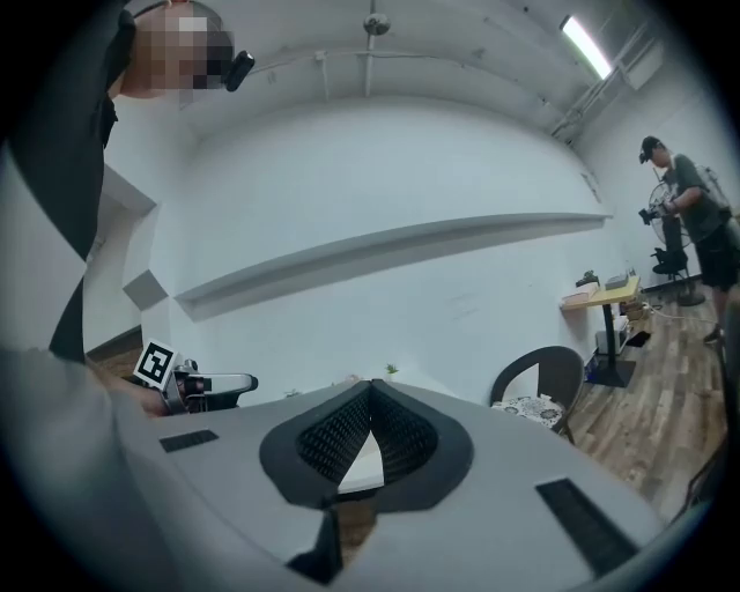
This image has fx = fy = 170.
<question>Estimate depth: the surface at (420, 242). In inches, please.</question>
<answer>The range from the camera to the surface at (420, 242) is 39.7 in.</answer>
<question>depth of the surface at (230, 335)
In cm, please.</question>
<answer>The surface at (230, 335) has a depth from the camera of 84.5 cm.</answer>
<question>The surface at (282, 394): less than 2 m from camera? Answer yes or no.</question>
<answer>yes</answer>
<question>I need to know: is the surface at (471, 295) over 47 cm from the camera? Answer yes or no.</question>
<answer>yes</answer>
